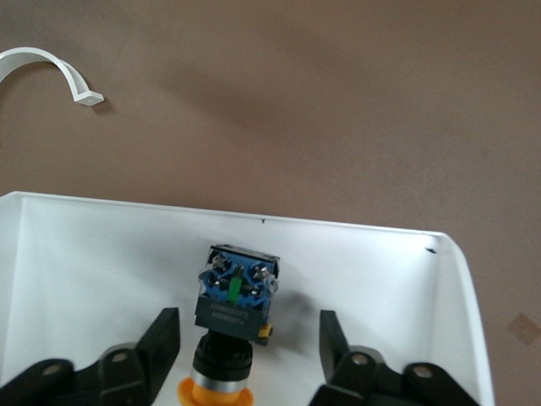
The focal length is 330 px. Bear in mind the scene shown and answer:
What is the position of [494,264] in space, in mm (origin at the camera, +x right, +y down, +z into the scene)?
(249, 67, 364)

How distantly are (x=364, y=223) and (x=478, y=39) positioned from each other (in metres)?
0.246

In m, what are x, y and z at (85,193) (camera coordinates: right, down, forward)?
(-0.247, -0.015, 0.429)

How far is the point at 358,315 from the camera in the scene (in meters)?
0.180

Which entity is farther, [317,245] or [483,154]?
[483,154]

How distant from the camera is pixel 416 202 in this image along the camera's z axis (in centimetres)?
37.5

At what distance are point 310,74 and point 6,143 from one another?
420mm

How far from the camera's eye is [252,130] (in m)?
0.401

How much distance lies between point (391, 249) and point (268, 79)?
0.292m

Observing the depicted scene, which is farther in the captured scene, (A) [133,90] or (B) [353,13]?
(A) [133,90]

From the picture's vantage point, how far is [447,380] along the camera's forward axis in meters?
0.100

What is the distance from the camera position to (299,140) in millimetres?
393

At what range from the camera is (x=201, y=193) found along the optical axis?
1.339 feet

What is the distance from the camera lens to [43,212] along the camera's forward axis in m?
0.208

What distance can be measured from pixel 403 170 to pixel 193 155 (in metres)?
0.253

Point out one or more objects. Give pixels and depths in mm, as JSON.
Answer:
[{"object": "yellow button", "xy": [232, 317], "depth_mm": 155}]

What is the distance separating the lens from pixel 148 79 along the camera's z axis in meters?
0.419

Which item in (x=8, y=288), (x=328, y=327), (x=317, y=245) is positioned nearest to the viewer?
(x=328, y=327)
